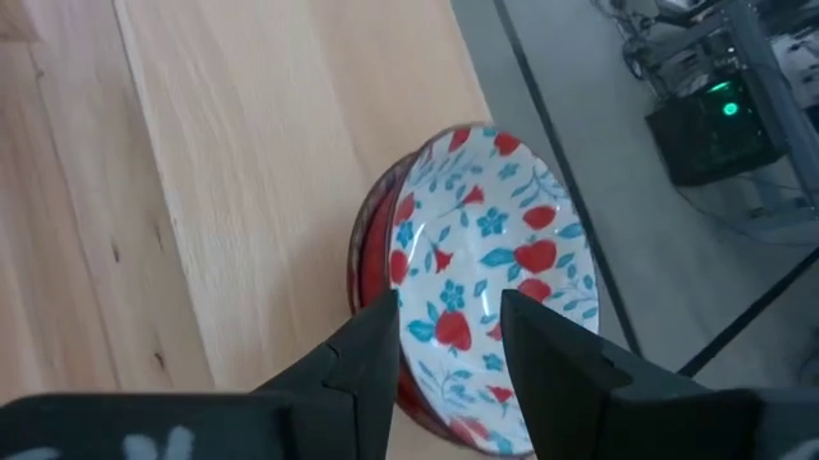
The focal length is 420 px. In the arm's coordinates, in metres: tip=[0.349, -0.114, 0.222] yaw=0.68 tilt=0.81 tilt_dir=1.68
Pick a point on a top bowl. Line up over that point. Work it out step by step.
Top bowl: at (488, 237)
Going straight down, the gripper lands at: (327, 325)
Error right in the image ≈ 0.065 m
Error up in the image ≈ 0.042 m
Image right, in the arm's axes = (cos(yaw), sin(yaw)) = (cos(0.68), sin(0.68)) = (0.778, 0.629)
Image up, in the arm's axes = (-sin(yaw), cos(yaw)) = (-0.629, 0.778)
Move = error right · image right + error up · image up = 0.065 · (0.778, 0.629) + 0.042 · (-0.629, 0.778) = (0.024, 0.074) m
Target = tip + move = (0.349, -0.114) + (0.024, 0.074) = (0.373, -0.040) m
Length of the move = √(0.024² + 0.074²) = 0.078 m
Lined up already (within 0.02 m)? 0.078 ≥ 0.02, so no
